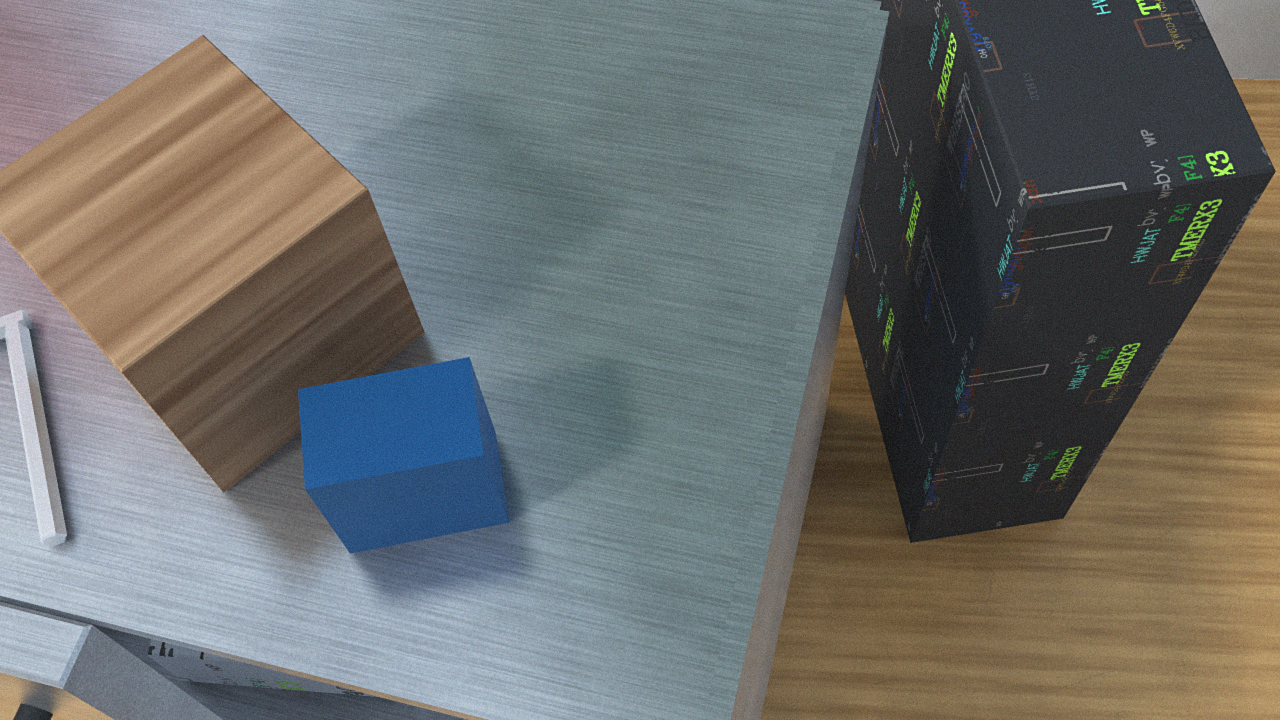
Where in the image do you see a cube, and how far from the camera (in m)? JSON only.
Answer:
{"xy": [210, 255], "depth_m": 0.253}

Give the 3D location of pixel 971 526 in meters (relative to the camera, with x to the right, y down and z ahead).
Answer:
(0.131, 0.066, 0.521)

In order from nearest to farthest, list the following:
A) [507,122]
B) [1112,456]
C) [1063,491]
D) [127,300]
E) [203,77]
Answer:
[127,300]
[203,77]
[507,122]
[1063,491]
[1112,456]

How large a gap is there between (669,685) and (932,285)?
0.207 meters

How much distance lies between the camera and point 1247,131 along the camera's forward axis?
1.090 ft

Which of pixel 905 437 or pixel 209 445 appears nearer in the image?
pixel 209 445

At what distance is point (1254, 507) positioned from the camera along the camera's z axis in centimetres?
52.8

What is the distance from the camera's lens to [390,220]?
1.065 feet

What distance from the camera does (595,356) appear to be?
0.303 meters

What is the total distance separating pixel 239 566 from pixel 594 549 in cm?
7.6

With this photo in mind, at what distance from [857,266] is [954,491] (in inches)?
4.32

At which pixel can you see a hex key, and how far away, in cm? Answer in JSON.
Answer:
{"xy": [34, 427], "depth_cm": 29.7}

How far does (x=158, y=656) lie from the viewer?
481mm

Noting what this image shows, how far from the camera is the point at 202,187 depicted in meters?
0.261

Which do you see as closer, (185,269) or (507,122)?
(185,269)

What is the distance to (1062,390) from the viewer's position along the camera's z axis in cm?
42.2

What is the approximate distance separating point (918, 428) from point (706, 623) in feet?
0.753

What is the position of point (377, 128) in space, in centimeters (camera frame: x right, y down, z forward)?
(-6.7, -5.9, 33.9)

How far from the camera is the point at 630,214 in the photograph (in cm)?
32.2
